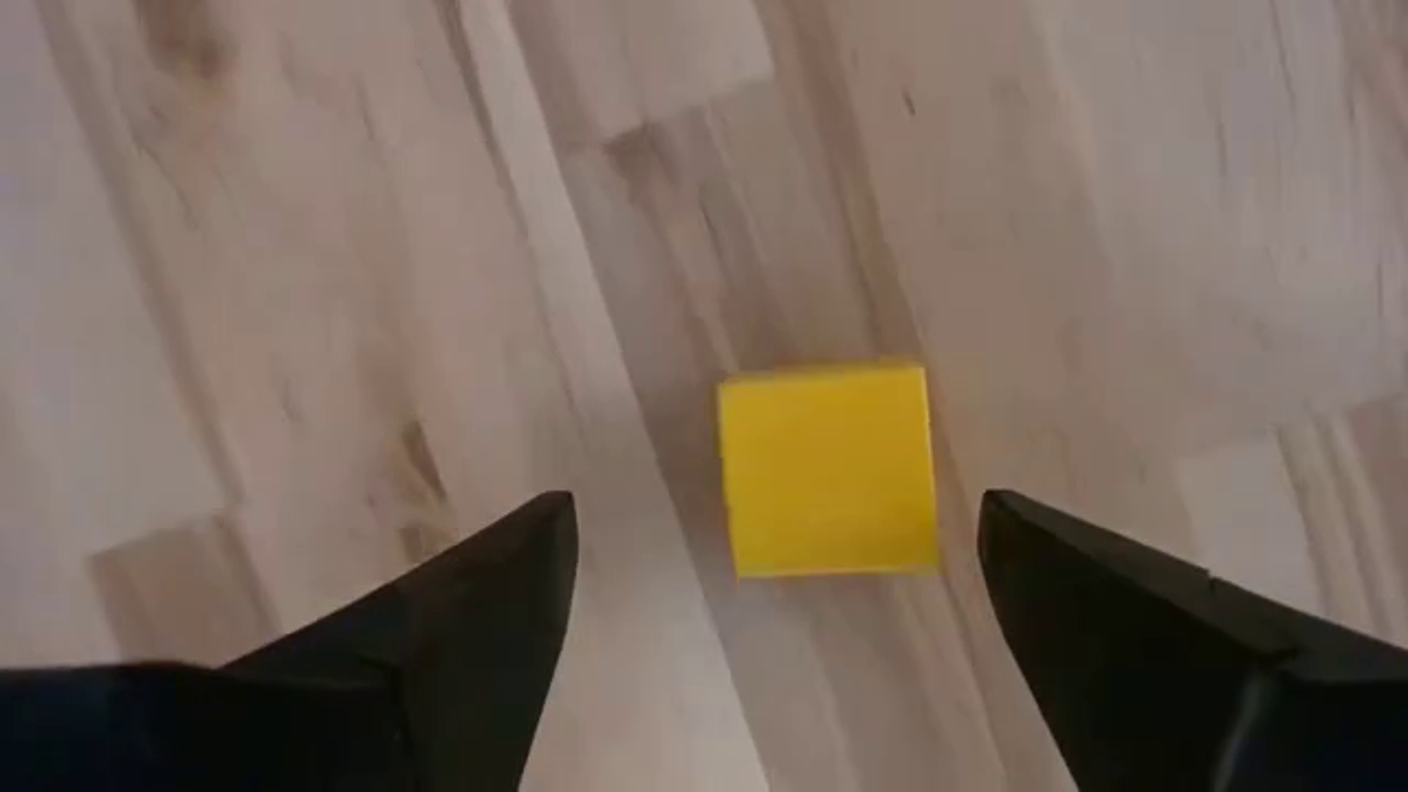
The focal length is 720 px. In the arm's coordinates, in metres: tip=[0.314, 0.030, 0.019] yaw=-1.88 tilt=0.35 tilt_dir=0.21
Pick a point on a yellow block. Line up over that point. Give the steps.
Yellow block: at (823, 427)
Where the gripper would land: (786, 517)
Gap right in the picture ≈ 0.006 m
Gap up in the picture ≈ 0.014 m
Picture right, in the arm's axes = (cos(yaw), sin(yaw)) = (cos(-1.88), sin(-1.88)) = (-0.304, -0.953)
Picture up, in the arm's axes = (-sin(yaw), cos(yaw)) = (0.953, -0.304)
Move = gap right × picture right + gap up × picture up = 0.006 × (-0.304, -0.953) + 0.014 × (0.953, -0.304) = (0.012, -0.010) m
New position = tip + move = (0.314, 0.030) + (0.012, -0.010) = (0.326, 0.020) m
Length of the move = √(0.012² + (-0.010)²) = 0.016 m
Lined up before moving (within 0.02 m)? 0.016 < 0.02, so yes
